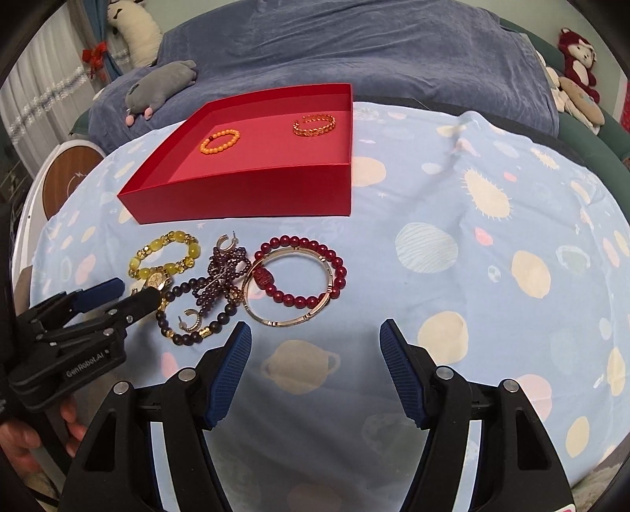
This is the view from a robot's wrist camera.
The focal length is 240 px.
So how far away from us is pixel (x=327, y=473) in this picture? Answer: 9.5 cm
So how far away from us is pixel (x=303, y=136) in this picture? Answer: 28.1 cm
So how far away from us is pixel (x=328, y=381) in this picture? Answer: 12.6 cm
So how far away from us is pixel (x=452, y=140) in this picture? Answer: 25.1 cm
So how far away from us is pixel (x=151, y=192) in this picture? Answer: 18.2 cm
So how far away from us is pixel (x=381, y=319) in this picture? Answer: 14.3 cm
